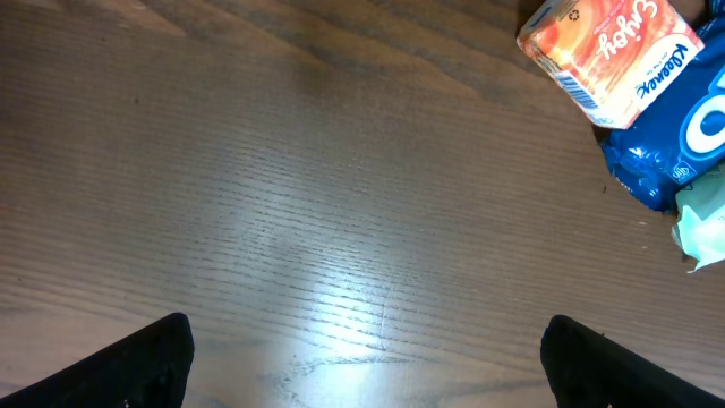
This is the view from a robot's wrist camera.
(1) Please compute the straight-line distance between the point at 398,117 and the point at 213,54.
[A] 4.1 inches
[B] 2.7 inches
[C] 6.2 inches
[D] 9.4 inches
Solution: A
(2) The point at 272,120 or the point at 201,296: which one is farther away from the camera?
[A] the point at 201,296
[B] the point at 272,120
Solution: A
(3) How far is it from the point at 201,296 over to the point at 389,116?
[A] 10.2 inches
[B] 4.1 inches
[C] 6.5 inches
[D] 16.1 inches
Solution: C
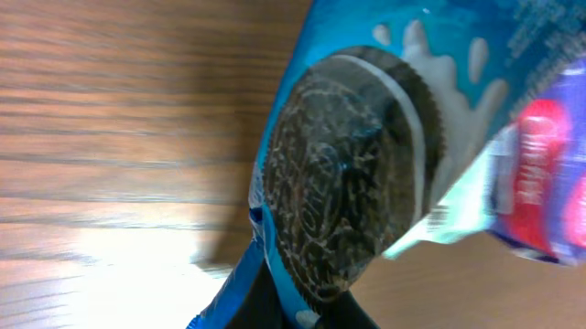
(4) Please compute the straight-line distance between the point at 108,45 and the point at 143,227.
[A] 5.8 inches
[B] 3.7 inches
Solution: B
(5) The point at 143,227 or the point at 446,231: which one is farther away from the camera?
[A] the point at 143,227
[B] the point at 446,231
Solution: B
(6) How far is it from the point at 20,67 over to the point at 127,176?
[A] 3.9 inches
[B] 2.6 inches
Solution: B
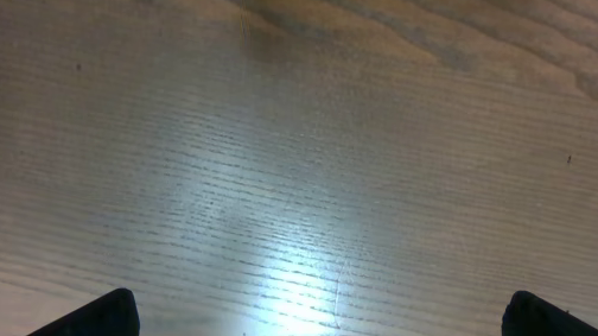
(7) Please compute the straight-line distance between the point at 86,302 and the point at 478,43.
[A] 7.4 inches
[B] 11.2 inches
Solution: B
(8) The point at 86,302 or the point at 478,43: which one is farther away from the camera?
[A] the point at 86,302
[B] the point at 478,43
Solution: A
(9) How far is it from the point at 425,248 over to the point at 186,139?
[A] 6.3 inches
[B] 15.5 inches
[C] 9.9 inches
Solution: A
